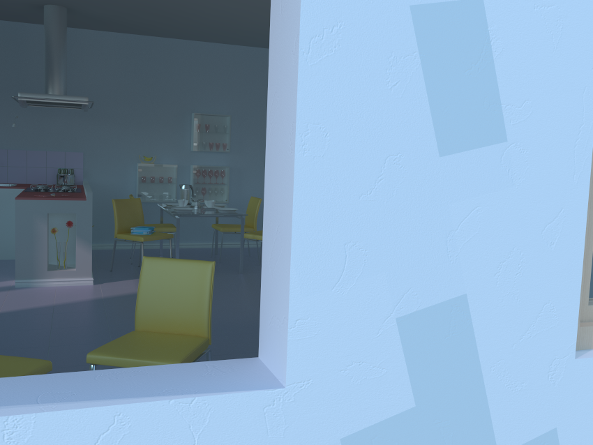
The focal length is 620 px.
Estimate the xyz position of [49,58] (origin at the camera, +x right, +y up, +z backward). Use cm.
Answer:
(-233, 155, -588)

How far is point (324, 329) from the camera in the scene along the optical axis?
1286 mm

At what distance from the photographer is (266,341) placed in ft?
4.58

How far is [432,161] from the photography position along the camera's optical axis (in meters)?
1.33

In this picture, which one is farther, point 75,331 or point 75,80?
point 75,80

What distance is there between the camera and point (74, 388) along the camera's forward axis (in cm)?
123

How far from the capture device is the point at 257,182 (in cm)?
784

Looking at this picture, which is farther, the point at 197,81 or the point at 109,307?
the point at 197,81

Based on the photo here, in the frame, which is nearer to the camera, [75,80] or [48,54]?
[48,54]

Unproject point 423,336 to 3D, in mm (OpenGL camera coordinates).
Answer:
(281, -253, -1369)

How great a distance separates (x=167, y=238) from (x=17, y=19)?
115 inches

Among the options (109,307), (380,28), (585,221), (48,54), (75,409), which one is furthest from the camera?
(48,54)

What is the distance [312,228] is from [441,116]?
0.38 metres

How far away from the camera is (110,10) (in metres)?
5.94

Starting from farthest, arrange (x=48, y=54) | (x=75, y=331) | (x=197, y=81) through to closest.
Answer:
(x=197, y=81), (x=48, y=54), (x=75, y=331)

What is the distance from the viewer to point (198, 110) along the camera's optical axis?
7.49 meters

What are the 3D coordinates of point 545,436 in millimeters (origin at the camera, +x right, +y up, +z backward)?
(617, -529, -1524)

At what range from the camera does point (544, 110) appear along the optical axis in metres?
1.41

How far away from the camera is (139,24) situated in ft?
21.6

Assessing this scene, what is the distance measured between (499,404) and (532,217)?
45 centimetres

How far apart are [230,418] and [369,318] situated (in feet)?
1.15

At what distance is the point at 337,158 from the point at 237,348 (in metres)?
2.74

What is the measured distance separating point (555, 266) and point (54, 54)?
5547 mm
